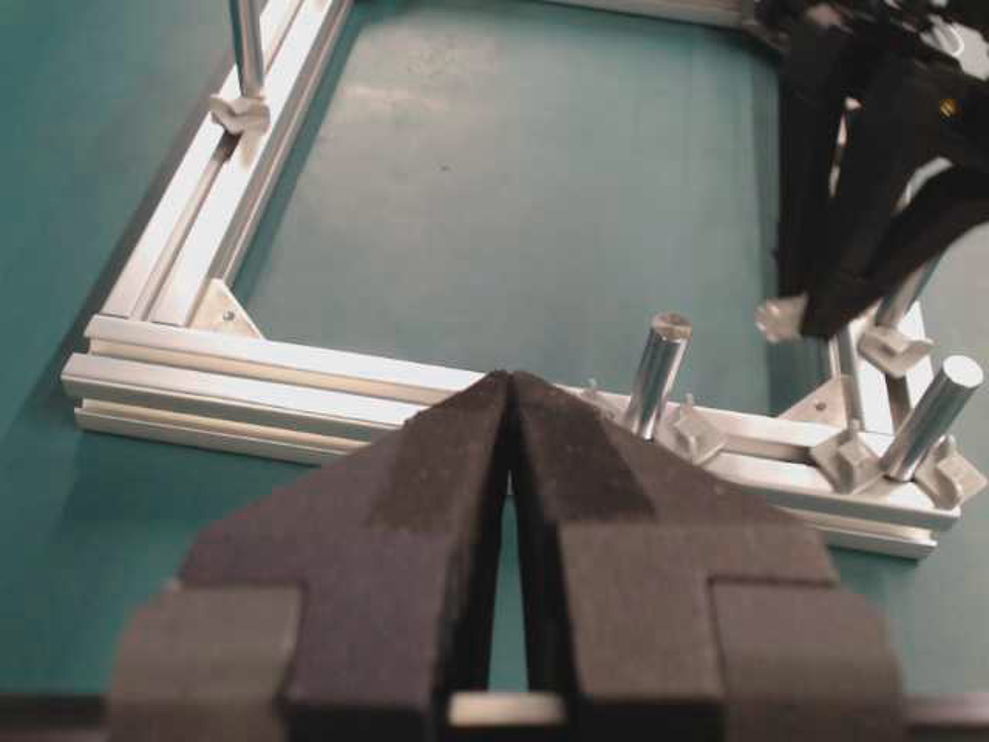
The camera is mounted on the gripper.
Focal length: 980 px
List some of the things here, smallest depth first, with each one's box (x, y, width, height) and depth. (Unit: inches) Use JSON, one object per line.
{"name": "silver metal rod", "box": [881, 356, 102, 125], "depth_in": 11.6}
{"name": "silver metal rod", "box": [624, 314, 68, 127], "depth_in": 11.9}
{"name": "aluminum profile frame", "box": [62, 0, 898, 558], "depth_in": 13.5}
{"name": "silver metal rod", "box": [875, 258, 65, 71], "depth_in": 14.5}
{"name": "silver metal rod", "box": [229, 0, 35, 97], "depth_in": 16.4}

